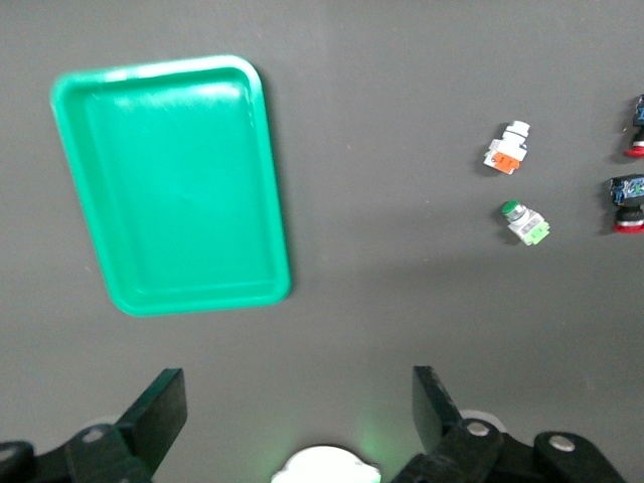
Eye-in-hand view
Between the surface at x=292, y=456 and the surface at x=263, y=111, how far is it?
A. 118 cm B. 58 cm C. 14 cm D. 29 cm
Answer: B. 58 cm
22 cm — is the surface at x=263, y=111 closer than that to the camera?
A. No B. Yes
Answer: A. No
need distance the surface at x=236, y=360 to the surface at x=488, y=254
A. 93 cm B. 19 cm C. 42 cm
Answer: C. 42 cm
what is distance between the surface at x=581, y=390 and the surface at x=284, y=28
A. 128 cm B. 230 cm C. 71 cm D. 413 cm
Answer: C. 71 cm
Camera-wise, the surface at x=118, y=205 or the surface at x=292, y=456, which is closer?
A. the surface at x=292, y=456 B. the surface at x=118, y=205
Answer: B. the surface at x=118, y=205
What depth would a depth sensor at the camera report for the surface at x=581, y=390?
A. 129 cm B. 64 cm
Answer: B. 64 cm
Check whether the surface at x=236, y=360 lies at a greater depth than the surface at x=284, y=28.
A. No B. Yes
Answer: B. Yes
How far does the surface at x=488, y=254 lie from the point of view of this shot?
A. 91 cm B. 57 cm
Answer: B. 57 cm
